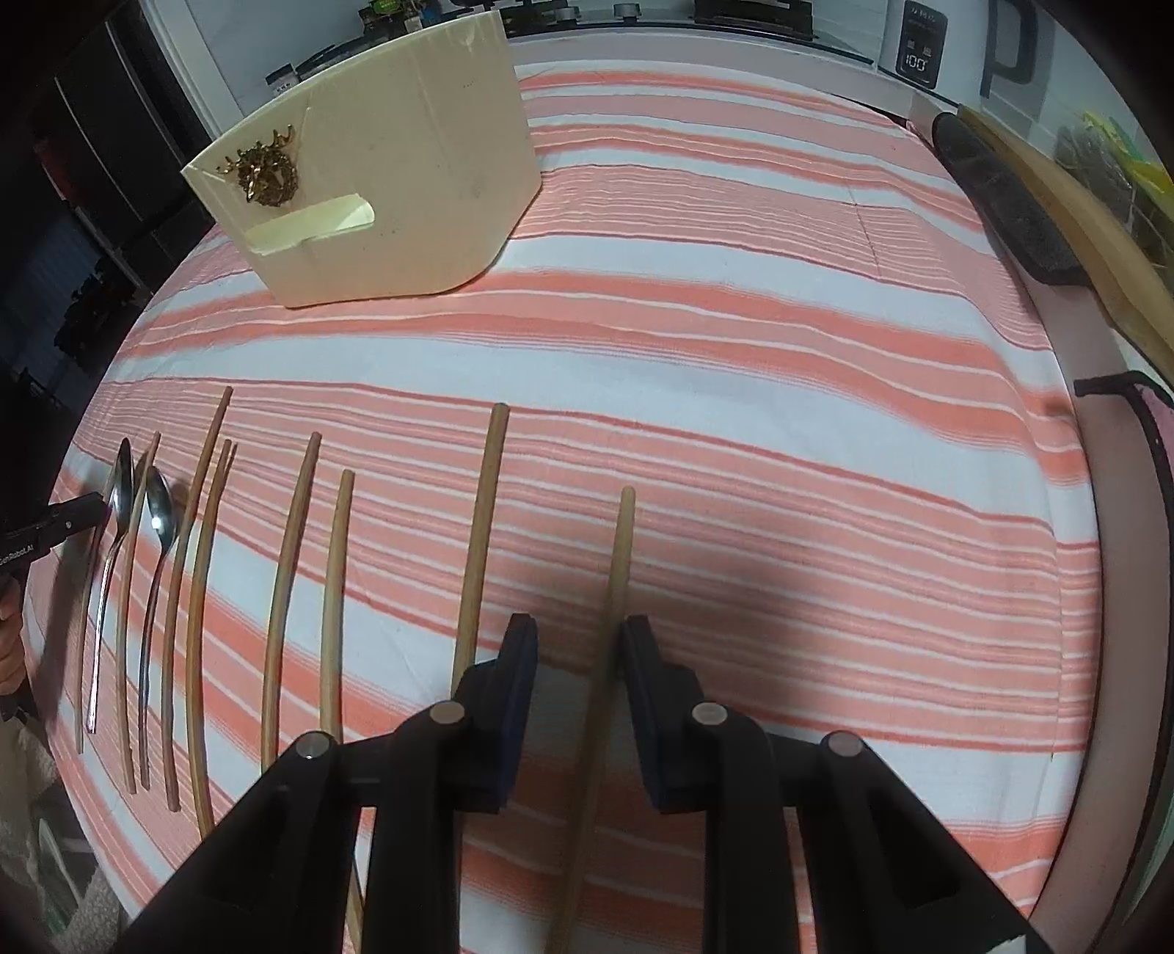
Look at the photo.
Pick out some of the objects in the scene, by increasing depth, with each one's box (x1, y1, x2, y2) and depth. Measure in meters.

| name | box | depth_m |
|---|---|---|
| wooden chopstick | [544, 487, 635, 954] | 0.116 |
| wooden chopstick | [319, 469, 363, 953] | 0.135 |
| wooden chopstick | [451, 403, 510, 695] | 0.145 |
| wooden chopstick | [260, 432, 321, 772] | 0.150 |

